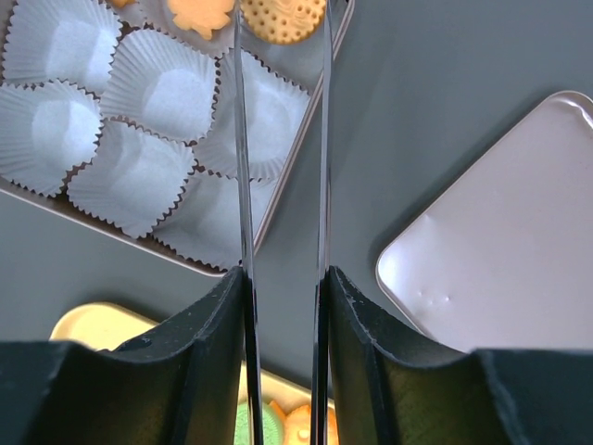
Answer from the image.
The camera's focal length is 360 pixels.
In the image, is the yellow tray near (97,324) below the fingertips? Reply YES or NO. YES
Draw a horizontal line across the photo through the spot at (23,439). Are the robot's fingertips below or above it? above
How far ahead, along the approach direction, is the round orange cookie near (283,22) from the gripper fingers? 165 mm
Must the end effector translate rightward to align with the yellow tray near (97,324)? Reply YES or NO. NO
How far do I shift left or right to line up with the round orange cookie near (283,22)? 4 mm left
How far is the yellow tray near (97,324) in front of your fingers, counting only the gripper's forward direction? 32 mm
